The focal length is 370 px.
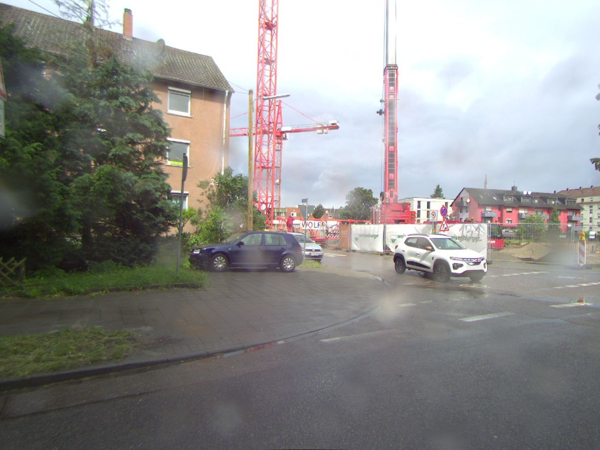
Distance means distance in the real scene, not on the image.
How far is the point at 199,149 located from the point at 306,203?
8.13m

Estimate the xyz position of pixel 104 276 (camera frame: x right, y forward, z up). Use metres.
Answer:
(-4.35, 8.33, -1.10)

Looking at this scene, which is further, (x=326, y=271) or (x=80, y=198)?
(x=326, y=271)

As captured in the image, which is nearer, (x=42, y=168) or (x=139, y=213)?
(x=42, y=168)

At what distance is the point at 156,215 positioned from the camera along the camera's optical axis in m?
10.8

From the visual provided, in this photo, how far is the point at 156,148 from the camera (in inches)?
455

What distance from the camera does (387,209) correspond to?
2934 cm

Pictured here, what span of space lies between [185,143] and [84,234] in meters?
13.0

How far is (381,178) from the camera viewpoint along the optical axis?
1337 inches

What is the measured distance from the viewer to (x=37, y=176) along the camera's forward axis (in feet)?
24.9

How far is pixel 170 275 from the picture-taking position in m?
8.80

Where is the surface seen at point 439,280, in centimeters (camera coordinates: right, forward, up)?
(443, 1162, -170)

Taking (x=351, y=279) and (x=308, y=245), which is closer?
(x=351, y=279)

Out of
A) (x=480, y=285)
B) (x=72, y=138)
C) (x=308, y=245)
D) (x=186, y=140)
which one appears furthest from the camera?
(x=186, y=140)

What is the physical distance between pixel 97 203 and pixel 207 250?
3.77 m

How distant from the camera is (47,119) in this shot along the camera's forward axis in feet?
29.6

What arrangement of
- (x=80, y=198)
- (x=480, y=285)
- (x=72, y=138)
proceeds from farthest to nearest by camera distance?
1. (x=480, y=285)
2. (x=72, y=138)
3. (x=80, y=198)

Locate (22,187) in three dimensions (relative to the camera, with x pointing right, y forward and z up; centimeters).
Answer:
(-558, 757, 72)

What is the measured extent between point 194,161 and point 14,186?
14079mm

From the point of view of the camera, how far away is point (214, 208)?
1757 cm

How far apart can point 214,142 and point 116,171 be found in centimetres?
1278

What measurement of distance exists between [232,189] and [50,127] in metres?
10.8

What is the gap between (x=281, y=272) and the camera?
1241cm
